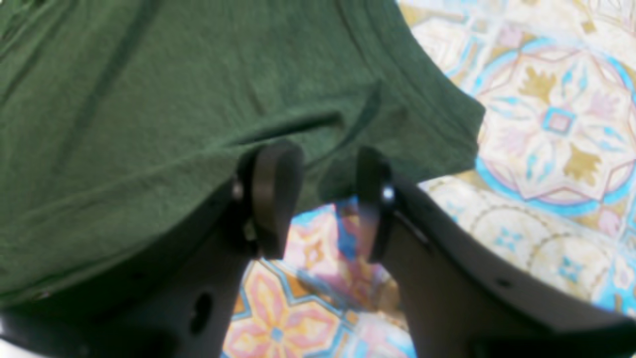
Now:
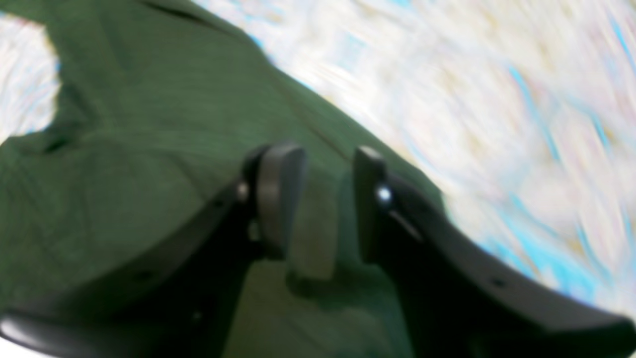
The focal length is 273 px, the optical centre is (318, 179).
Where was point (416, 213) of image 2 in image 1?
on the gripper
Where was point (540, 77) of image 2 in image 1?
[617, 52]
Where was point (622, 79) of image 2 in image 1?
out of view
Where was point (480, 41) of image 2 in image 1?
[520, 20]
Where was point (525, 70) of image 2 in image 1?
[593, 47]
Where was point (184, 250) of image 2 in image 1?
on the gripper
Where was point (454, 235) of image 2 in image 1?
on the gripper
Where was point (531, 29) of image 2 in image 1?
out of view
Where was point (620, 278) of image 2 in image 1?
out of view
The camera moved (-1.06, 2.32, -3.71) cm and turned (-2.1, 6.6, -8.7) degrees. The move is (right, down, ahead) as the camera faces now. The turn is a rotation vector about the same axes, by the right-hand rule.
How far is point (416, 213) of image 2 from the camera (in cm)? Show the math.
Match in image 1: it moves with the camera, so can't triangulate
Depth by eye ≈ 7.6 cm
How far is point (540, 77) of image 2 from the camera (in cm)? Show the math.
Match in image 1: (617, 52)
Lens distortion: too large to triangulate
Depth by eye ≈ 18.5 cm
